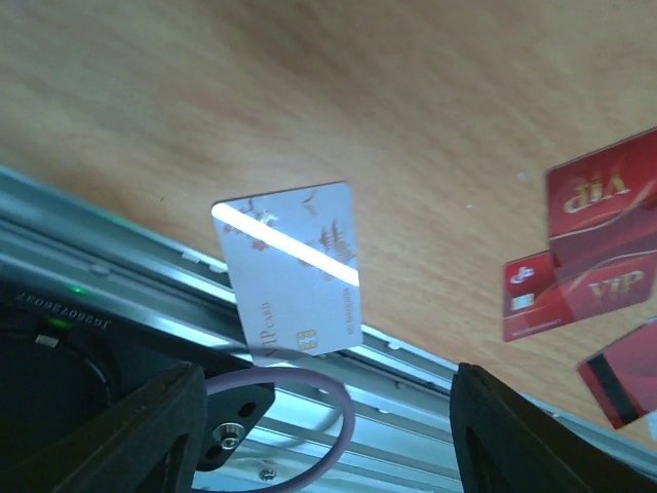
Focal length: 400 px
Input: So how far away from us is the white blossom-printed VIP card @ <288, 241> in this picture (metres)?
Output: 0.165 m.
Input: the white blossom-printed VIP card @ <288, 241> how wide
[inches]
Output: 2.1 in.
